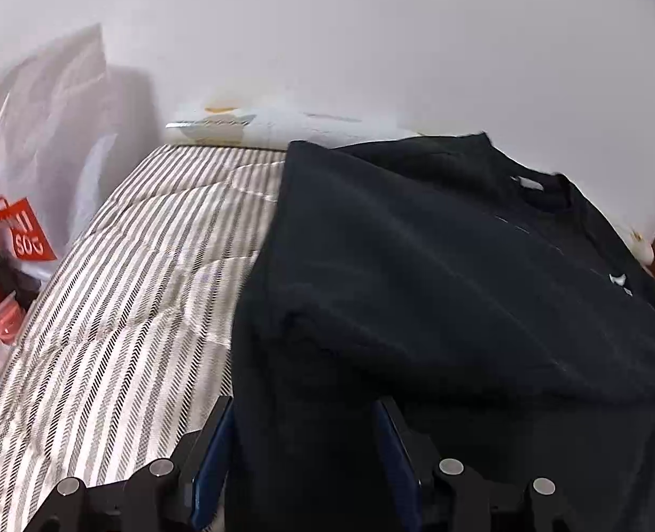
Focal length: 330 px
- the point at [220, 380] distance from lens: 11.4 cm
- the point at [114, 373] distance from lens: 10.5 cm
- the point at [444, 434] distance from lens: 10.5 cm
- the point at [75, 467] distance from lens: 7.2 cm
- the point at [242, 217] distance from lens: 20.0 cm
